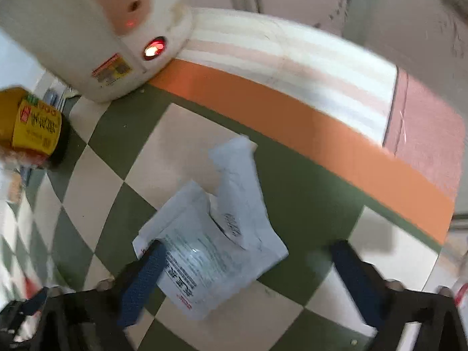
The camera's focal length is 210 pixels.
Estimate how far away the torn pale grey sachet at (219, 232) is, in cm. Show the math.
Real size ≈ 7.1 cm
Opposite edges: (183, 185), (255, 280)
Size in the image = √((255 − 183)² + (280 − 185)²) = 119 px
Depth = focal length × real size / size in the image = 210 × 7.1 / 119 = 12.5 cm
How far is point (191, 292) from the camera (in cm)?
11.4
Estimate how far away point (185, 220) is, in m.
0.121
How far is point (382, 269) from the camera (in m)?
0.100
